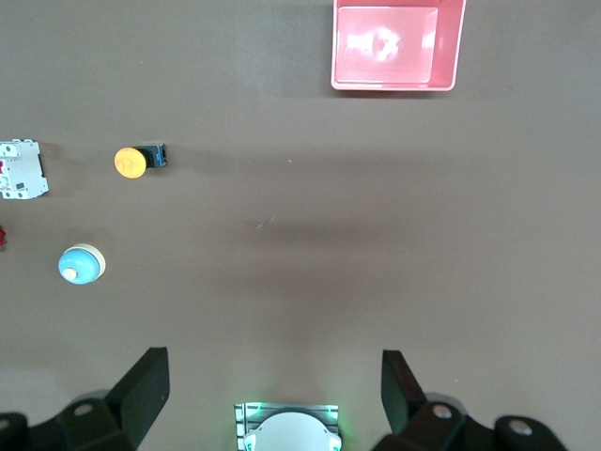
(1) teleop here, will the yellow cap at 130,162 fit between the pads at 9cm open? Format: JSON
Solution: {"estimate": true}
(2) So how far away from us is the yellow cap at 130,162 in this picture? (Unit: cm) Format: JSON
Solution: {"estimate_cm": 45.6}
